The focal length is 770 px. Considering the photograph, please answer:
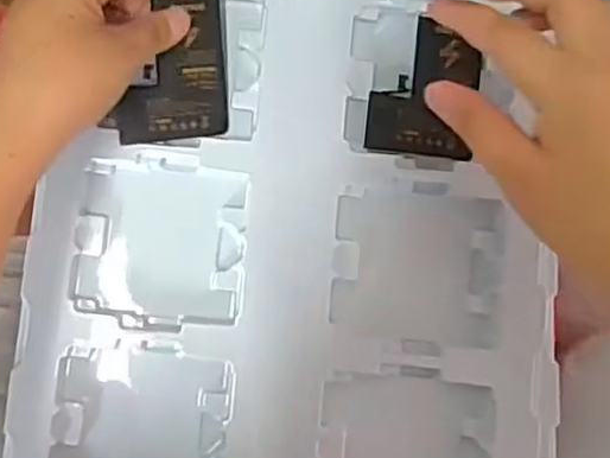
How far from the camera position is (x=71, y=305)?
40.6cm

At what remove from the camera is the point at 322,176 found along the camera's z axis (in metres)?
0.420

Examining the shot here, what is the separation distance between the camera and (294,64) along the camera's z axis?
0.418 m

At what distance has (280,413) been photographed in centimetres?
41.9

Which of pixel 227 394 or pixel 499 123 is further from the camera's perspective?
pixel 227 394

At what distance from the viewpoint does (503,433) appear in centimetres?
42.9

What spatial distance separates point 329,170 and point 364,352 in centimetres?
10.1

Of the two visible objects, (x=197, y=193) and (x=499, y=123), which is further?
(x=197, y=193)

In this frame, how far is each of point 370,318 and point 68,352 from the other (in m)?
0.163

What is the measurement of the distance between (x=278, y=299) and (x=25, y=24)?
0.192 meters

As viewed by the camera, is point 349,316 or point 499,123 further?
point 349,316

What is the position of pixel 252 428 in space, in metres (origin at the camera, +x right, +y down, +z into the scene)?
(-0.029, 0.104, 0.415)

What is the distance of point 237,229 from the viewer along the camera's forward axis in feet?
1.368

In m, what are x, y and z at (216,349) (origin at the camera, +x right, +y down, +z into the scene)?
(-0.048, 0.064, 0.418)

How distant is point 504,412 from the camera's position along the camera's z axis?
430 mm

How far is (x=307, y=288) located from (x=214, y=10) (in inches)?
6.24

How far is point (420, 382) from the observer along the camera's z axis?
0.433 metres

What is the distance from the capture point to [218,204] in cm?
41.9

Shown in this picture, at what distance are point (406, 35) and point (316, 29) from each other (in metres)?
0.051

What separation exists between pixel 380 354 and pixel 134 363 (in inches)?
5.22

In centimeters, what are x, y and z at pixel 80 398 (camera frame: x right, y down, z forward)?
(-12.0, 8.9, 41.0)
